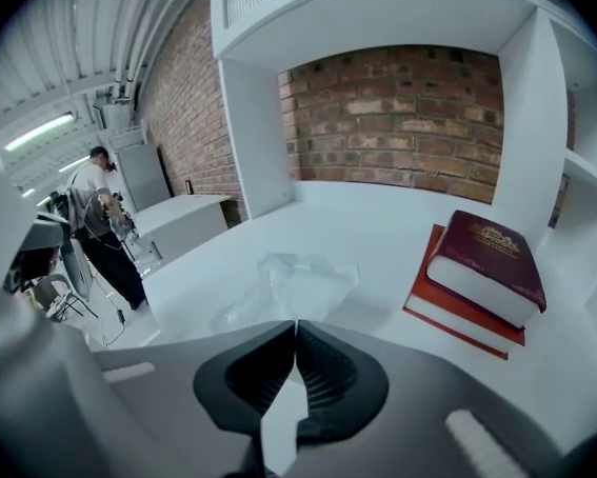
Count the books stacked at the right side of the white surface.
Two

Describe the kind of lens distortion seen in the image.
Wide-angle fisheye distortion

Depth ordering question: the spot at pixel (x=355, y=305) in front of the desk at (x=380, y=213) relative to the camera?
yes

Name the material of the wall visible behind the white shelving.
Brick

